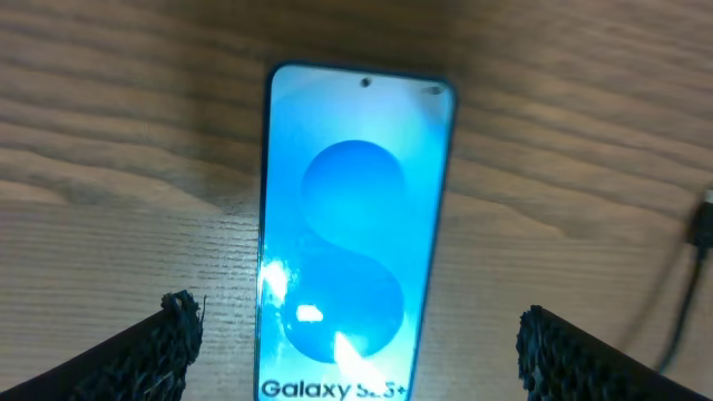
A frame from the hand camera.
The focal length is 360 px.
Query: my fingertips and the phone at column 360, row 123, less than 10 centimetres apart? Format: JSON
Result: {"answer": true}
